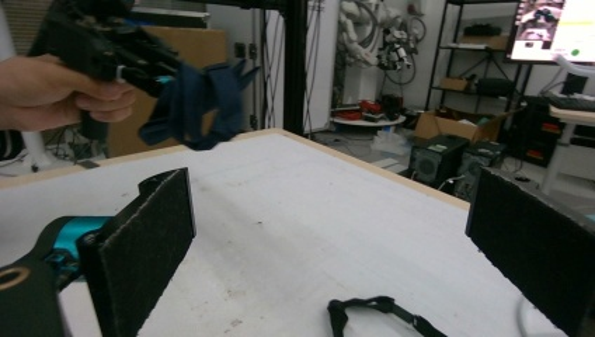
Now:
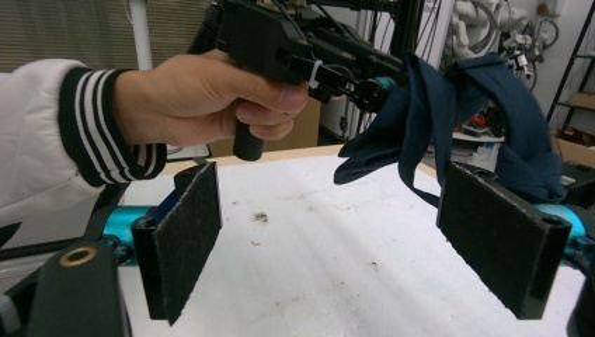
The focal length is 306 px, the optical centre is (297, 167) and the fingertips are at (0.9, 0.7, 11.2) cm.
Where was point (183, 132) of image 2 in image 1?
[29, 119]
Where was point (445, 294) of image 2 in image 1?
[319, 234]
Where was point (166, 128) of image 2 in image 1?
[11, 116]
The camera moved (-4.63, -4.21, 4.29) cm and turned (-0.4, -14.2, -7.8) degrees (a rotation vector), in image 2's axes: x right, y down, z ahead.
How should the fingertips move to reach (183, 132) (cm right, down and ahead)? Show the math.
Same point in image 1: (29, 119)
Lens distortion: small
With the camera's turn undone = (29, 119) rotated by (0.4, 14.2, 7.8) degrees = (148, 99)
Shift in x = 148 - 183 = -35 px
Pixels from centre = 148 - 297 = -149 px
Depth = (focal length * move right - pixels from centre * move ahead) / shift = (306 * (-4.63) - (-149) * 4.29) / (-35) = (-1416.78 - (-639.21)) / (-35) = -777.57 / (-35) = 22.2 cm
Right of the camera = (x - centre x) * depth / focal length = (183 - 297) * 22.2 / 306 = -8.3 cm
Down from the camera = (y - centre y) * depth / focal length = (132 - 167) * 22.2 / 306 = -2.5 cm
Offset = (right, down, depth) - fingertips = (-8.3, -2.5, 22.2) - (0.9, 0.7, 11.2) = (-9.2, -3.2, 11.0) cm
Is that point where the fingertips would close? no
